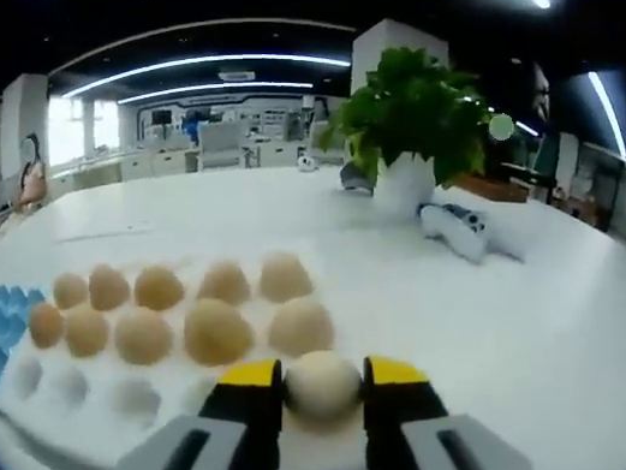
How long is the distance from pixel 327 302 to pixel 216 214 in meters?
0.305

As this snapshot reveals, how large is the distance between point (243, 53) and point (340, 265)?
16.690 ft

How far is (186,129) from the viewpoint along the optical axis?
2.974 meters

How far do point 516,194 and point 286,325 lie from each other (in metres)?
1.086

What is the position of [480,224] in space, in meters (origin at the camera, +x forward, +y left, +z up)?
(0.343, -0.268, 0.019)

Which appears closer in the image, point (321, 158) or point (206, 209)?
point (206, 209)

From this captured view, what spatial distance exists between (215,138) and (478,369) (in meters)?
2.510

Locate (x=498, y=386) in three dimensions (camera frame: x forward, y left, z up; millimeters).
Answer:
(123, -136, -112)

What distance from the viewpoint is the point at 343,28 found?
2.850 m

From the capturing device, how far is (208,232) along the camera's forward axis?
0.365 meters

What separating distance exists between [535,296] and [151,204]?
73.9 centimetres

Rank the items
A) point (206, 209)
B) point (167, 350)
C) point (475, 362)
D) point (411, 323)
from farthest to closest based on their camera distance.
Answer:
point (206, 209)
point (411, 323)
point (475, 362)
point (167, 350)

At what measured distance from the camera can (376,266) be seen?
291 mm

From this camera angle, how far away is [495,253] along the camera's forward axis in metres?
0.328

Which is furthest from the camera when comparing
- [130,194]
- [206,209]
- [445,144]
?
[130,194]

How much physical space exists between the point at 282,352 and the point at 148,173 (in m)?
2.683

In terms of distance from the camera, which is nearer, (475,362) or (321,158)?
(475,362)

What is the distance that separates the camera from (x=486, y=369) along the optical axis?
0.140 m

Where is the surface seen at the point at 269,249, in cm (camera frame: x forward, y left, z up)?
(32.3, 5.6, -1.9)

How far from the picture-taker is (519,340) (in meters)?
0.160

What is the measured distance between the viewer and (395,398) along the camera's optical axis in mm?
67

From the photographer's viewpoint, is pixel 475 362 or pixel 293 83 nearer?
pixel 475 362

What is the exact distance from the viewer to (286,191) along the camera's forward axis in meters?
0.612
